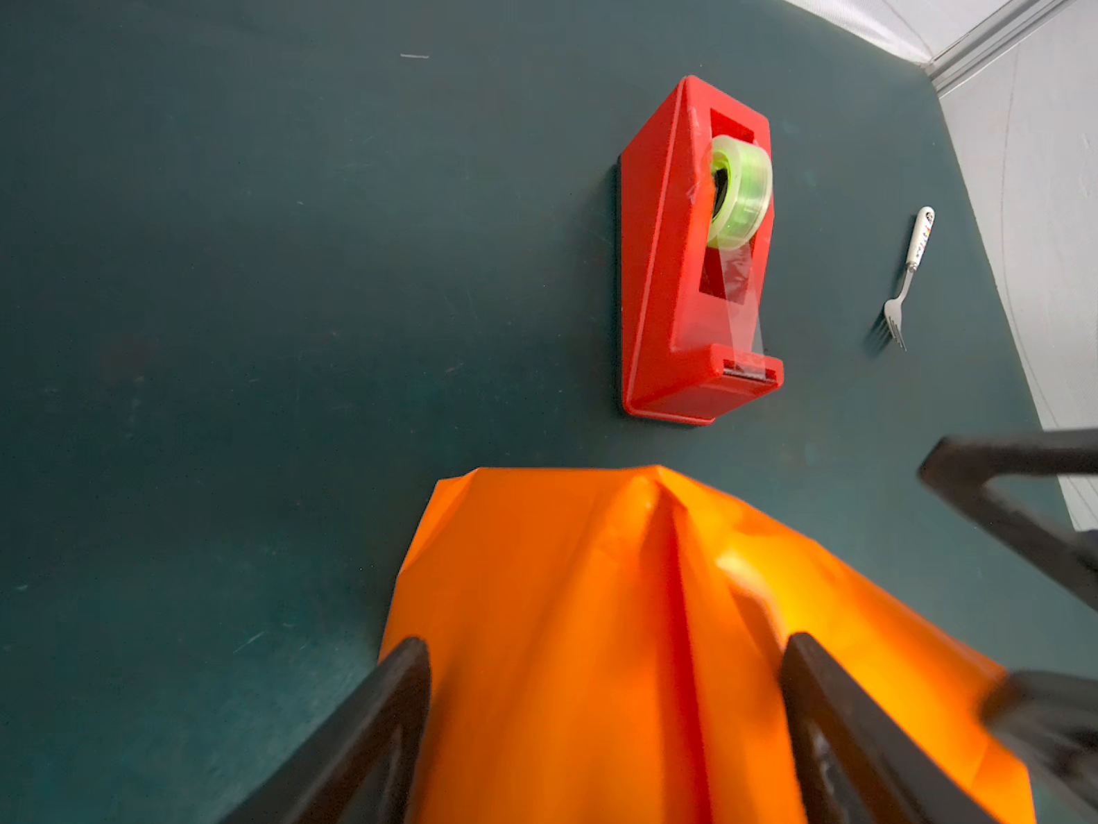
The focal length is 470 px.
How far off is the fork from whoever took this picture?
17.8 in
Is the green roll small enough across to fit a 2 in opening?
Yes
